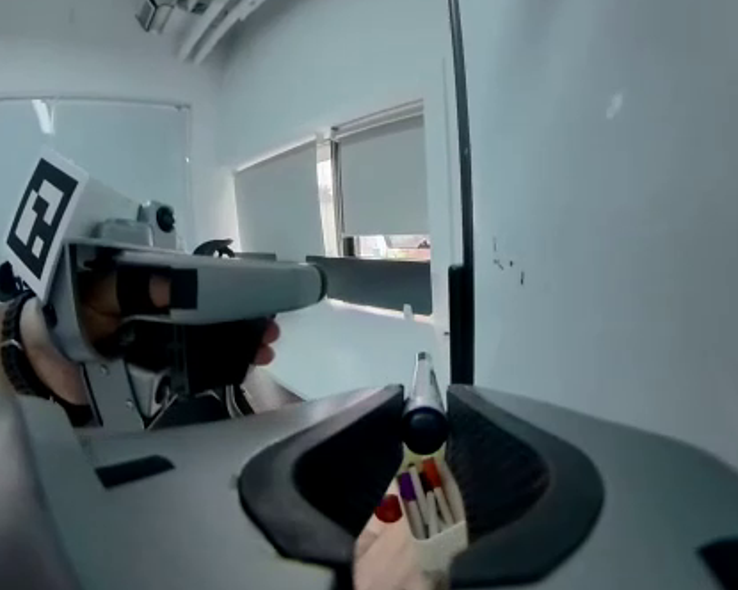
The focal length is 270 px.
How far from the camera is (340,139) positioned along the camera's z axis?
1504 mm

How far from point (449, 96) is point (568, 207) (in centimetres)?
108.1

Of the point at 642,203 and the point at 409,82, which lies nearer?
the point at 642,203

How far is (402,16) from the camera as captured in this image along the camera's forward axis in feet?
2.979

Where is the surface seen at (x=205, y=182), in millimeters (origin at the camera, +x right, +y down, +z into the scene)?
(-1567, -993, 2265)

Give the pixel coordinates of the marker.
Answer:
[422, 411]

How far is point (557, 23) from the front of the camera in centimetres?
8.0

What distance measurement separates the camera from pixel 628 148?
0.071 meters

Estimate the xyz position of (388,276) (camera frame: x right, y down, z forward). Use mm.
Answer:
(88, -85, 1234)

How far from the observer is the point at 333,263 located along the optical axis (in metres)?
1.447

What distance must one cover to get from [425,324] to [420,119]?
1.001 m

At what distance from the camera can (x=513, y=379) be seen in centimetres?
20.0

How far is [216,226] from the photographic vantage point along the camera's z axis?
2.420 m

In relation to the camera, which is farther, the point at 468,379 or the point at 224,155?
the point at 224,155

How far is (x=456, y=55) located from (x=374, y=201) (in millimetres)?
1317

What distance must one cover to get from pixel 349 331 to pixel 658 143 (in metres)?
1.134

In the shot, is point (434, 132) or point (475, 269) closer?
point (475, 269)

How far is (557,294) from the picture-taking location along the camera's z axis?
137mm
